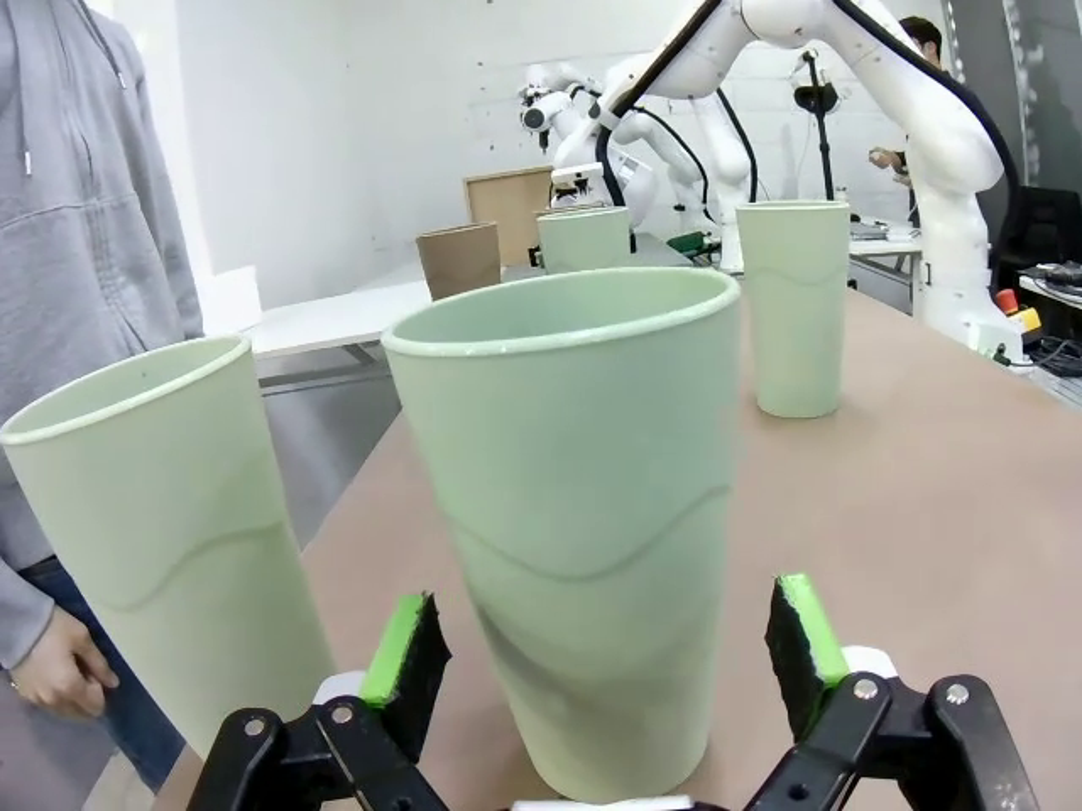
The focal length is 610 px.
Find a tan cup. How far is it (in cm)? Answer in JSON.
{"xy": [460, 257], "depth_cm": 60.1}
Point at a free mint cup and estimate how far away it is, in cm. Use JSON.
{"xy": [568, 397], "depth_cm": 11.6}
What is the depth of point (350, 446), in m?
2.558
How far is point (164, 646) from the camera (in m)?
0.149
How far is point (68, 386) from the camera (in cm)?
16.7
